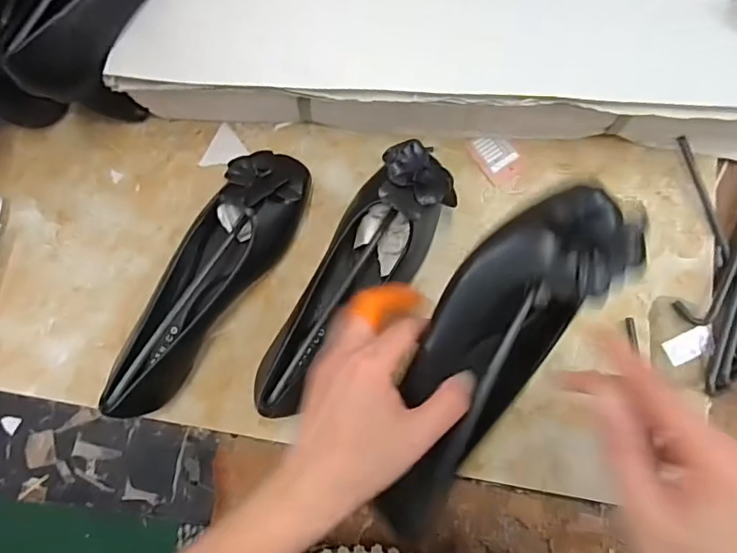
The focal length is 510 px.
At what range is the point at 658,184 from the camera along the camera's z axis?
0.454m

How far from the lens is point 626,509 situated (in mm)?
257

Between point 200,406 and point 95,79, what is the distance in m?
0.279

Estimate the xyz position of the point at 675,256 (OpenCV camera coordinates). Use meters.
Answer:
(0.258, -0.017, 0.439)

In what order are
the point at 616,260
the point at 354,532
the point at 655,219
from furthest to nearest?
the point at 655,219 → the point at 354,532 → the point at 616,260

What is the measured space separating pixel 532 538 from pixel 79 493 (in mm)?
370

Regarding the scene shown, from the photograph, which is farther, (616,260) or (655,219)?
(655,219)

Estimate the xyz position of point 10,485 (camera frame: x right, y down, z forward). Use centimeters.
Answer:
(-30.0, 17.4, 41.7)

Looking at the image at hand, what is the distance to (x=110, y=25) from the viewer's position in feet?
1.286

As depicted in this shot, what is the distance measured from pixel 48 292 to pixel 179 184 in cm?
14.7

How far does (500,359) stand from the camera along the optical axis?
1.032 feet

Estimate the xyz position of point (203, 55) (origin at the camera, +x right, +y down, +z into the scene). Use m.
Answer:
(-0.145, -0.193, 0.440)

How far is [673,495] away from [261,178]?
33.1 cm

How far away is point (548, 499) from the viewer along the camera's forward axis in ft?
1.332

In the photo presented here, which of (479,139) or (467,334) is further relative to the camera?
(479,139)

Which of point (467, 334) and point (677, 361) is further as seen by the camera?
point (677, 361)

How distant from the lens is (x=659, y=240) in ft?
1.452

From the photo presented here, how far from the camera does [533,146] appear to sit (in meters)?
0.461

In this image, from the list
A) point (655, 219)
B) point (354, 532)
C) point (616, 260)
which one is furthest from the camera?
point (655, 219)

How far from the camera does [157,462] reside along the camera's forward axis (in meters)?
0.423

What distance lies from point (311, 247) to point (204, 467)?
205mm

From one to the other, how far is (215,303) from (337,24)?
28.8 centimetres

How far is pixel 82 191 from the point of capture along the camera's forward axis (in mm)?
455
